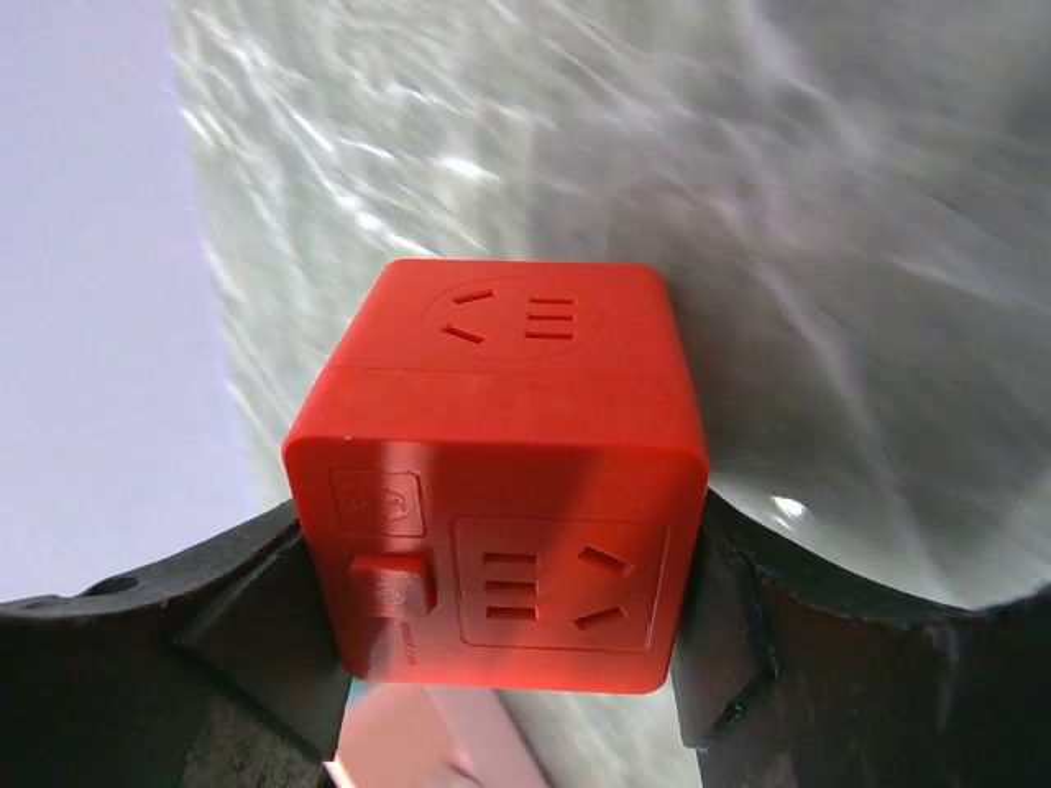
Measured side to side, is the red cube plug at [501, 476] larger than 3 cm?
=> yep
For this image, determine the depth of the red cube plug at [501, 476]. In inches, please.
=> Close to 3.5 in.
